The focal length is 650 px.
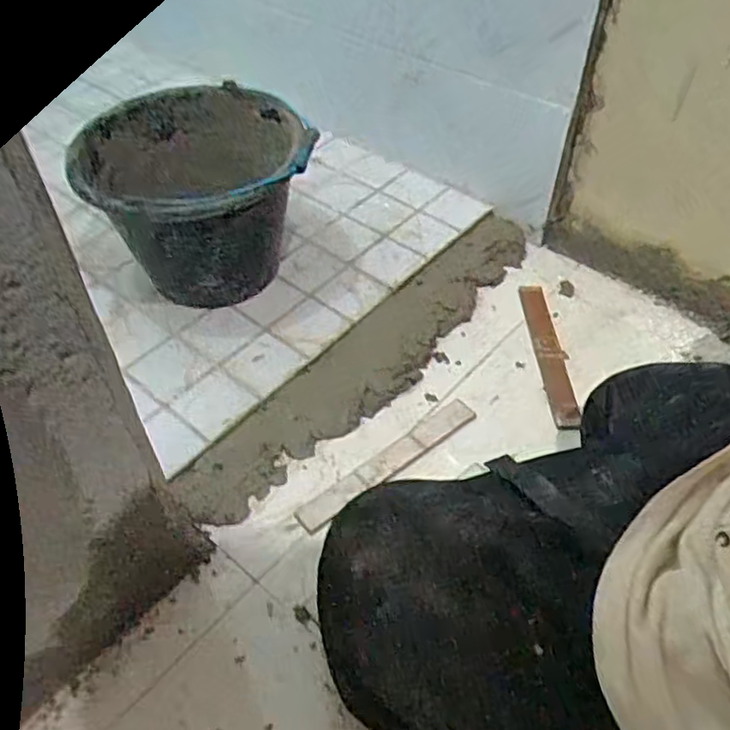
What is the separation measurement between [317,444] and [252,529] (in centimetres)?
12.2

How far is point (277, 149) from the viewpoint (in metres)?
0.911

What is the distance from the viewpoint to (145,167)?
901 mm

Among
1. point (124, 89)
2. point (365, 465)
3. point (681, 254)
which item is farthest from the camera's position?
point (124, 89)

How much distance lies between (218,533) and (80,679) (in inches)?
6.93

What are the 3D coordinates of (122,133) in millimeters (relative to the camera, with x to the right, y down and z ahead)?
(-309, -296, 836)

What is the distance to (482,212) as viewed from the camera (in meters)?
1.003

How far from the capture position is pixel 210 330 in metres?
0.835

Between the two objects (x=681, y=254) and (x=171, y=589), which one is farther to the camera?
(x=681, y=254)

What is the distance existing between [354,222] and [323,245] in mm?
69

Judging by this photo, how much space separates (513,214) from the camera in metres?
1.003

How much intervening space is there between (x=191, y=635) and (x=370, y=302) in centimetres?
46.7

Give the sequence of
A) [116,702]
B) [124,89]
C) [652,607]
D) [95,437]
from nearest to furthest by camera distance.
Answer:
[652,607] → [95,437] → [116,702] → [124,89]

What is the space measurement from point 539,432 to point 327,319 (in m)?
0.303

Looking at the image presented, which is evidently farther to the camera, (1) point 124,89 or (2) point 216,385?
(1) point 124,89

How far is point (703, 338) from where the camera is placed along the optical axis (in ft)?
2.851

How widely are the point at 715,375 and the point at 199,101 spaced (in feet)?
2.157

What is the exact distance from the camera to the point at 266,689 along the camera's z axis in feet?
1.904

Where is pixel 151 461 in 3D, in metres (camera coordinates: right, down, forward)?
(-0.172, 0.078, 0.526)

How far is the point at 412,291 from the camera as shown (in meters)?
0.911

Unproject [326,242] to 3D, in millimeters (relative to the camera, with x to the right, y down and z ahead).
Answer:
(-58, -182, 970)

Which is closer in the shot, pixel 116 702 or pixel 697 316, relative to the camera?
pixel 116 702

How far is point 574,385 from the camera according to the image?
835 millimetres
